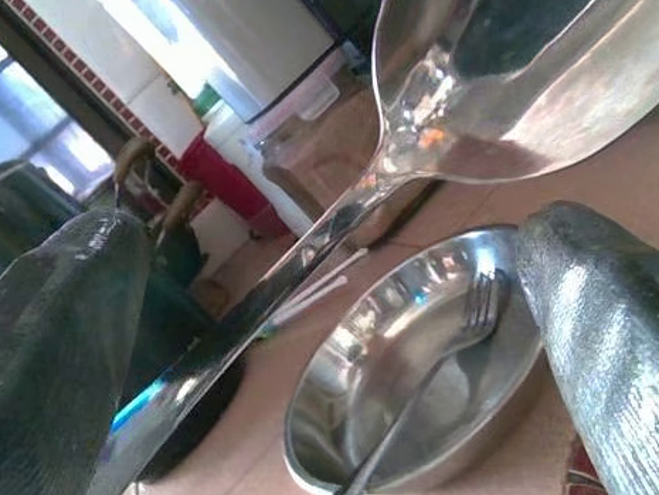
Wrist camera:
The camera sees the point at <381, 237> at a depth of 496mm.
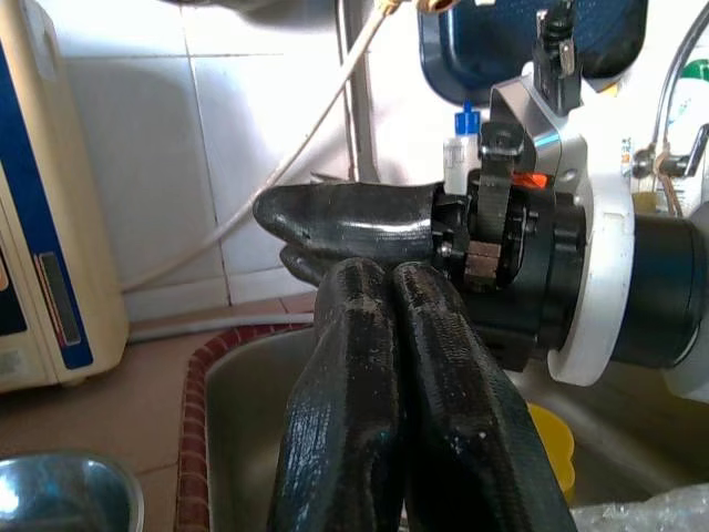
The camera sees the point at <271, 22> at a depth of 493mm.
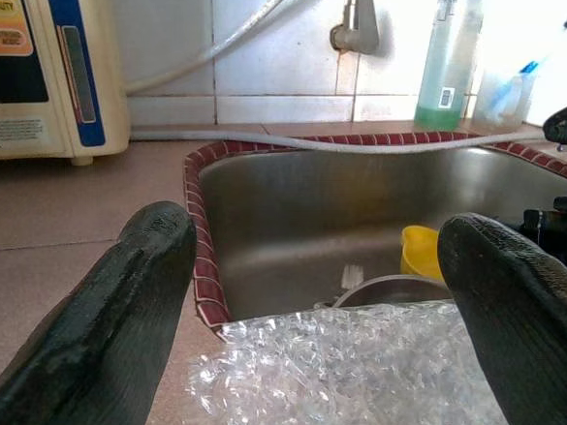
The camera sees the point at <237, 227> at a depth of 449mm.
